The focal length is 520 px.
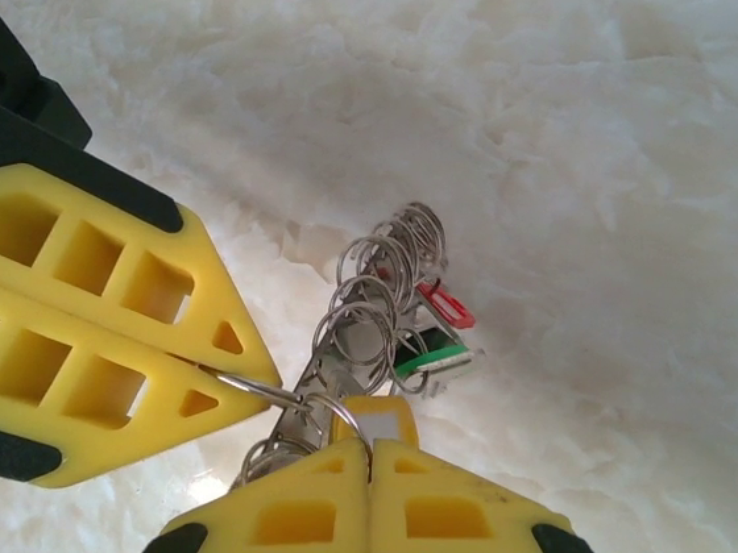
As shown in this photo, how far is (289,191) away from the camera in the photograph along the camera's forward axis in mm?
293

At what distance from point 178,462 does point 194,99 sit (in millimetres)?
228

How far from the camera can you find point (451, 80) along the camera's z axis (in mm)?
281

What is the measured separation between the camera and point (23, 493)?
0.943 ft

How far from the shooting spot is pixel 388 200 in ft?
0.888

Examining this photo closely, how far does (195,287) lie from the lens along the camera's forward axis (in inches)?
3.65

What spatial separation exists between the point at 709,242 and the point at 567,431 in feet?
0.325

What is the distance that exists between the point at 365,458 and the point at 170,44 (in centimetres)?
37.6

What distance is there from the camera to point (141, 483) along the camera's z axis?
0.265 metres

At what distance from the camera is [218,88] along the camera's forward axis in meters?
0.338

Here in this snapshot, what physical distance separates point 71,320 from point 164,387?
1.8 cm

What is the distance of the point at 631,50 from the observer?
252 mm

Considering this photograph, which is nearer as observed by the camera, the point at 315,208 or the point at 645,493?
the point at 645,493

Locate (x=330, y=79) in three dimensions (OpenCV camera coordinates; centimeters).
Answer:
(-2.3, -11.8, 30.9)

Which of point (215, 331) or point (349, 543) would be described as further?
point (215, 331)

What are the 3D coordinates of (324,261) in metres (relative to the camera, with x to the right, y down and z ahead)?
(-0.023, -0.008, 0.272)

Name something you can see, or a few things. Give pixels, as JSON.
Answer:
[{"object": "yellow-tagged key", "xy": [376, 414]}]

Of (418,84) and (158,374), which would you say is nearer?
(158,374)
